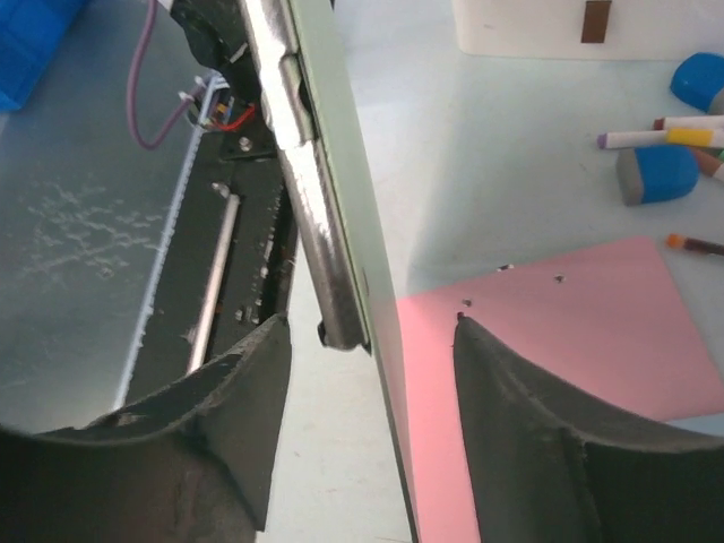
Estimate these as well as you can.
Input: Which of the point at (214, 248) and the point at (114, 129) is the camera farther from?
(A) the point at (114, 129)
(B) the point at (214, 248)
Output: A
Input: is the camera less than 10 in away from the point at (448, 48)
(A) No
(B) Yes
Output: A
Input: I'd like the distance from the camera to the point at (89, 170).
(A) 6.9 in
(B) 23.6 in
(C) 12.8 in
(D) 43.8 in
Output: B
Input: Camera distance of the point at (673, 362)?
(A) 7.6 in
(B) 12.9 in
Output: B
